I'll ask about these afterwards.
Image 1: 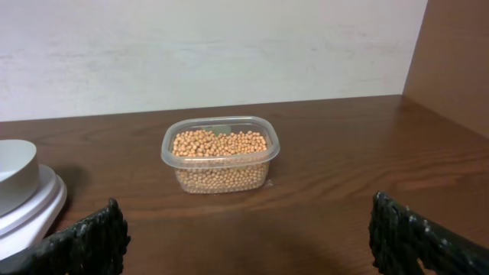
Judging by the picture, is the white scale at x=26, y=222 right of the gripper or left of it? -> left
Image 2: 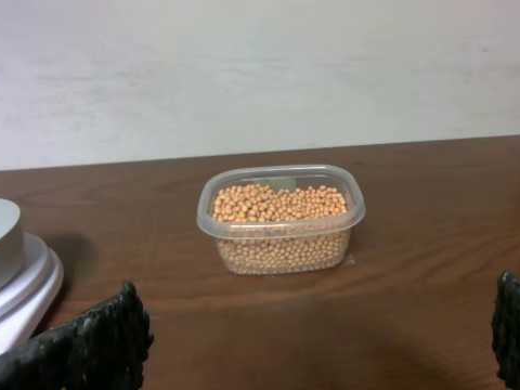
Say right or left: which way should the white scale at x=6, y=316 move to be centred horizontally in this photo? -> right
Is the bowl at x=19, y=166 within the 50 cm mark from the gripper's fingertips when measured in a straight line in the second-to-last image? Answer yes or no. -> yes
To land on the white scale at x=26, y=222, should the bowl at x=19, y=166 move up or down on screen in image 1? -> down
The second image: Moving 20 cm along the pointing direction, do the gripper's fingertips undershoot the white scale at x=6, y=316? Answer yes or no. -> no
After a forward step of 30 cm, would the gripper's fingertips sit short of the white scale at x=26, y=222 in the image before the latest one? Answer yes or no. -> no
